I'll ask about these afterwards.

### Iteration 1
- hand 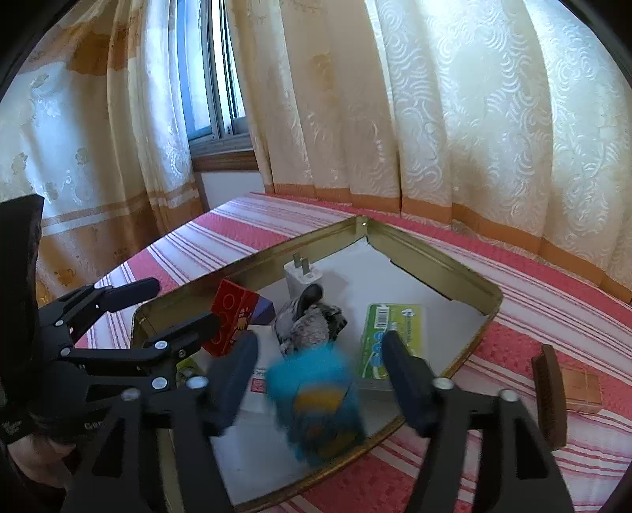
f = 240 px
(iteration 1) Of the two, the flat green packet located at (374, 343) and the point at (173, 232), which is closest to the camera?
the flat green packet located at (374, 343)
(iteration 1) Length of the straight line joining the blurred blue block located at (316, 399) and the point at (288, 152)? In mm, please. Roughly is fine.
approximately 458 mm

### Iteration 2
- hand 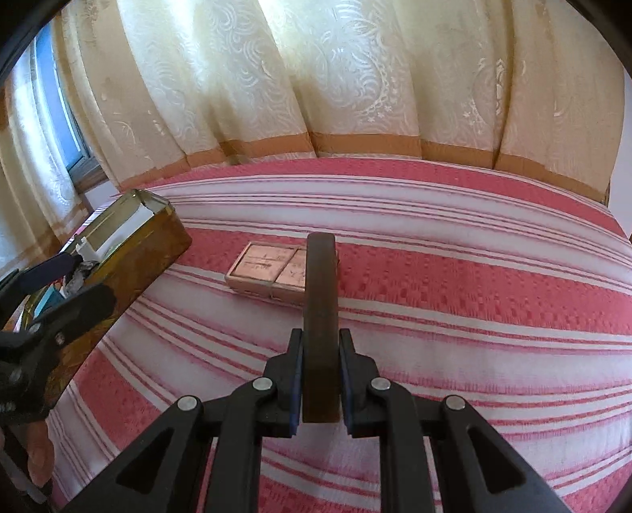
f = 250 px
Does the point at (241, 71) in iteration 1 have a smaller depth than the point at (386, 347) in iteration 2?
no
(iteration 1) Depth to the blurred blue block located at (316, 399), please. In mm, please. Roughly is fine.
approximately 99 mm
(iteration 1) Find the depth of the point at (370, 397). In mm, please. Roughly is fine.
approximately 155 mm
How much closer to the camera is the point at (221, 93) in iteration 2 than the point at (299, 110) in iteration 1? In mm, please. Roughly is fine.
56 mm
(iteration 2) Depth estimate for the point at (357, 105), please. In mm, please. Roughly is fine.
approximately 266 mm
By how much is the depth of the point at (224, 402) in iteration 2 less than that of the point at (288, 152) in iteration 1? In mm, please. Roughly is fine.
374 mm
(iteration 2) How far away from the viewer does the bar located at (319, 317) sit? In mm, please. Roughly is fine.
approximately 102 mm
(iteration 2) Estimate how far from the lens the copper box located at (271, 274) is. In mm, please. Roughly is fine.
approximately 163 mm
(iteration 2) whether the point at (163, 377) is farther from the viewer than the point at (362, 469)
yes
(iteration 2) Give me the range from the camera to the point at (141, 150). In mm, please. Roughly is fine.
approximately 392 mm
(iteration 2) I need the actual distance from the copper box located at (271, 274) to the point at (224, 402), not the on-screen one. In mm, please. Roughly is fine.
approximately 102 mm
